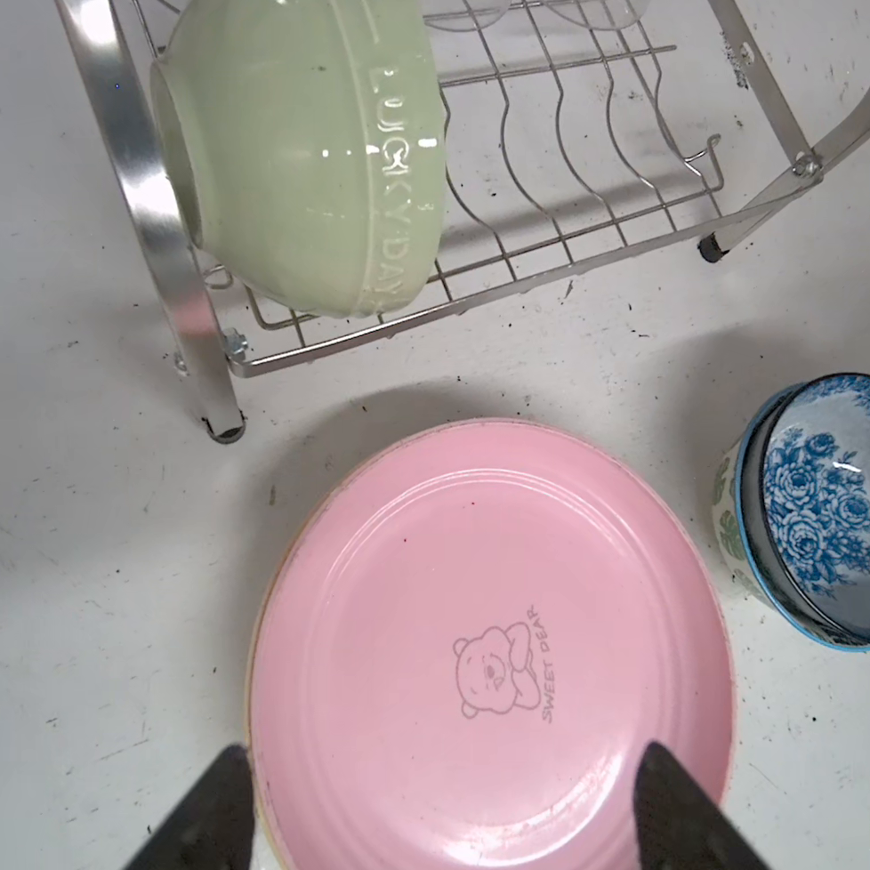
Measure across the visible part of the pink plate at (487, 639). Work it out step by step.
Physical span ≈ 20.1 cm
Edge pixels: (250, 696), (733, 696)
Span in pixels = 733 - 250 = 483 px
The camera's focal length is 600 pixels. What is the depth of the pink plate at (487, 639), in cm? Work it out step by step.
Depth = focal length * physical span / span in pixels = 600 * 20.1 / 483 = 25.0 cm
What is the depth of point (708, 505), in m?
0.339
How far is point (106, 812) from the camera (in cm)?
22.8
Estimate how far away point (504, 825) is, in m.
0.250
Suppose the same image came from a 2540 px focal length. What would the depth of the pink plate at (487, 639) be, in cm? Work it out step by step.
Depth = focal length * physical span / span in pixels = 2540 * 20.1 / 483 = 105.7 cm
